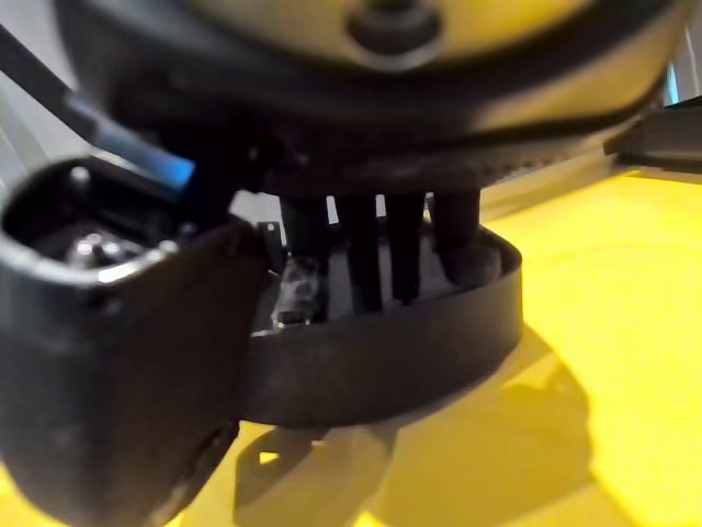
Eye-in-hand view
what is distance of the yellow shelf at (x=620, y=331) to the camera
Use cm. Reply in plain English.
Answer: The photo places the yellow shelf at (x=620, y=331) at a depth of 11.8 centimeters.
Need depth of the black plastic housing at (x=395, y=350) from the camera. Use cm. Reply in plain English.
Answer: Looking through the camera, the black plastic housing at (x=395, y=350) is about 8.9 centimeters away.
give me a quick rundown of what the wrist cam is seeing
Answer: Black hardware fills most of the close-up view, with a rounded part across the top and several dark finger-like prongs hanging below it into a curved, open black part. Another black housing with an open top sits at the lower left. Behind and under it all is a bright yellow surface with shadows on it, and parts of the image are blurry.
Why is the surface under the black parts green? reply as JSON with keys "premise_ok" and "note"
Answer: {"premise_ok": false, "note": "The surface isn't green, it's bright yellow with darker shadowed areas."}
